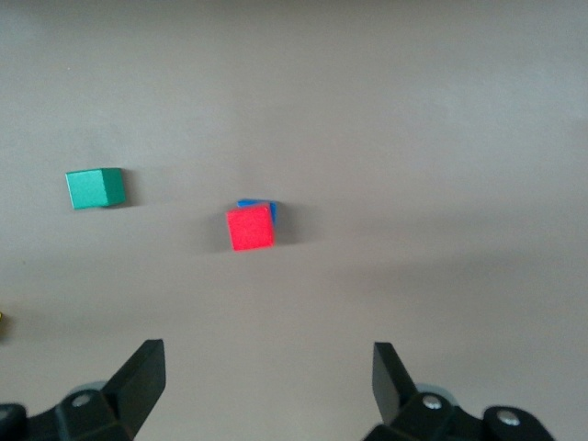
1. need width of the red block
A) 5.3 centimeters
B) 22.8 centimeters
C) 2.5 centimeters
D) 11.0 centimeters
A
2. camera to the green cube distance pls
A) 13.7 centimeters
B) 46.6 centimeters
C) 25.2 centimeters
B
